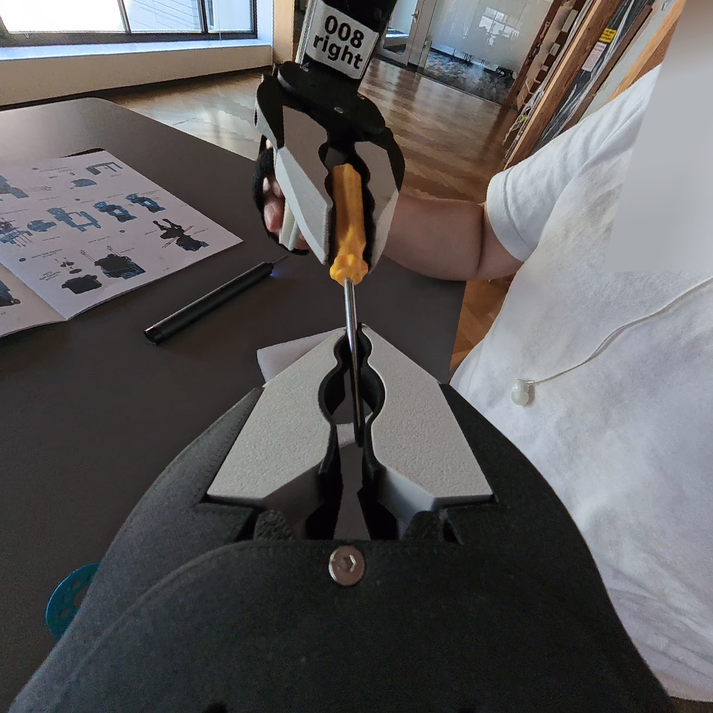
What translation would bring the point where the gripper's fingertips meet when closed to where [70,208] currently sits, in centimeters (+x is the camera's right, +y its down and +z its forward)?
(-34.5, -16.5, 20.9)

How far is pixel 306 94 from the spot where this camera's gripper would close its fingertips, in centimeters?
14.6

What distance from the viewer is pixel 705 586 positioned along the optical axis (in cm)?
14.7

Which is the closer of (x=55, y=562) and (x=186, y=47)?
(x=55, y=562)

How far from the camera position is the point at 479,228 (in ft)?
1.25

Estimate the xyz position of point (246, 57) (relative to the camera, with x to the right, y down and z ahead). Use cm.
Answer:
(-160.6, -435.0, 435.0)

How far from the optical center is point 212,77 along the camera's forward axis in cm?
412.6

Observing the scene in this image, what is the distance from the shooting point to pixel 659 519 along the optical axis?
0.15 m

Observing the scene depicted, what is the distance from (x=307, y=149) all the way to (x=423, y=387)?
0.14 meters

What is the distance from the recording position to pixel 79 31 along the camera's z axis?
2.79m

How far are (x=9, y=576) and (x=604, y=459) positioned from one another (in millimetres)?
348

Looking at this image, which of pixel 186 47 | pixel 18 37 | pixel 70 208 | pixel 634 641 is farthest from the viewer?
pixel 186 47

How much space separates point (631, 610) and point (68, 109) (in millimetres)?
938

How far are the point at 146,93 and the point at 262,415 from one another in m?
4.81

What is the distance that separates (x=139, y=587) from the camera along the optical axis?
0.05 meters

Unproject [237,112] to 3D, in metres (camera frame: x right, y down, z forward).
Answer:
(-1.397, -2.865, 3.510)

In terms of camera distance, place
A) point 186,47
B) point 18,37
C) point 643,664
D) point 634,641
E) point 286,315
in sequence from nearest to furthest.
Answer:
point 643,664, point 634,641, point 286,315, point 18,37, point 186,47

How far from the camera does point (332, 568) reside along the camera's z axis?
0.05m

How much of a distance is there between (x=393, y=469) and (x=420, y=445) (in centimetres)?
1.0

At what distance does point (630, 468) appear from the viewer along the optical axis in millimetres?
164

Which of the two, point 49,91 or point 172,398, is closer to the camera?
point 172,398

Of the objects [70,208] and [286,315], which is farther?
[70,208]

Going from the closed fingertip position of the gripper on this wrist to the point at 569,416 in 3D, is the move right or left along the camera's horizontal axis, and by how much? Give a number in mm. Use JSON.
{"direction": "right", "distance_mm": 140}

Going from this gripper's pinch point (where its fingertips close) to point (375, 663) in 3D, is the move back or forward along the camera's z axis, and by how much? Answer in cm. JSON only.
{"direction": "back", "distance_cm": 11.2}

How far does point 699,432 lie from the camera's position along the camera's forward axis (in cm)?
13.9

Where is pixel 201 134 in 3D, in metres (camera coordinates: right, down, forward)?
(-1.527, -2.191, 2.954)

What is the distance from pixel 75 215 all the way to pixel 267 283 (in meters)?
0.24
